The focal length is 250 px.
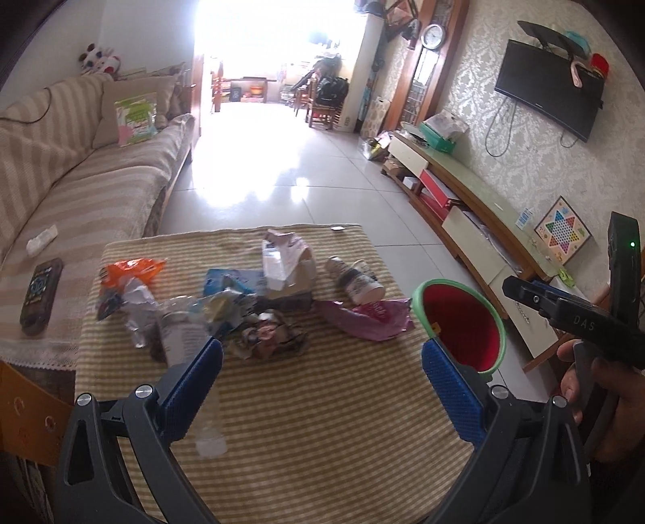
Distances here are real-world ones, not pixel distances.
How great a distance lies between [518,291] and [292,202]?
1312 mm

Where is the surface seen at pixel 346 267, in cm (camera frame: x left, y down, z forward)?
(-3.5, -0.6, 36.8)

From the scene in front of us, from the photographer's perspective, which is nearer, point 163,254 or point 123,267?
point 123,267

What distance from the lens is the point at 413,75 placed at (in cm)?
167.8

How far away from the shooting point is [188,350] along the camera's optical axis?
7.96 inches

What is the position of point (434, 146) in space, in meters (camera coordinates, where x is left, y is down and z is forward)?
(-0.837, -0.943, 1.560)

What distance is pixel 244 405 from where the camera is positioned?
0.24 metres

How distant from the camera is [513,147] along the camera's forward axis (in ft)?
3.60

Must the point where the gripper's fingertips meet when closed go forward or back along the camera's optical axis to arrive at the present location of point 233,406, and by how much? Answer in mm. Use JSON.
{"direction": "forward", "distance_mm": 110}

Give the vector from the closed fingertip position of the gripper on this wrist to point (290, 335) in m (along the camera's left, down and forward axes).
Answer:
(0.037, 0.038, 0.144)

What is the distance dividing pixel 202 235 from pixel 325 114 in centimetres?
282.1

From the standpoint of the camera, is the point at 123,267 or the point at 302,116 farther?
the point at 302,116

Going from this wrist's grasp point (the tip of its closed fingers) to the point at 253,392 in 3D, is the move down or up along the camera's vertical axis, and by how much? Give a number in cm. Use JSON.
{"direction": "down", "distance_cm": 10.7}

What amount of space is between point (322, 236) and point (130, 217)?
52.5 cm

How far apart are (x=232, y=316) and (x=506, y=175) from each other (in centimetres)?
174.9

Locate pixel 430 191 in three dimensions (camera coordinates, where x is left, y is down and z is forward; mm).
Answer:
(-673, -506, 1398)

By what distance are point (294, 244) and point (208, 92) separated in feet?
9.54

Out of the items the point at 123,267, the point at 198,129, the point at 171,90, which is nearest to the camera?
the point at 123,267

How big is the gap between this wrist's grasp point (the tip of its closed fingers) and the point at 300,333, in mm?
152

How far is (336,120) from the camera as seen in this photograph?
263.0 cm

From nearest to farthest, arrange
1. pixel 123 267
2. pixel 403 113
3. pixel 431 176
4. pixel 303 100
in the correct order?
1. pixel 123 267
2. pixel 431 176
3. pixel 403 113
4. pixel 303 100

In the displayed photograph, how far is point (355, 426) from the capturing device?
252mm

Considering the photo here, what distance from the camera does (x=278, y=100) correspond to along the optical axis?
3.57 m

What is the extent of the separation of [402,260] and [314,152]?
1342 millimetres

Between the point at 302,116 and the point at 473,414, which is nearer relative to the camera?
the point at 473,414

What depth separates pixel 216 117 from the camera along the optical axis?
2461 millimetres

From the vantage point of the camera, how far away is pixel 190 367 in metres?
0.08
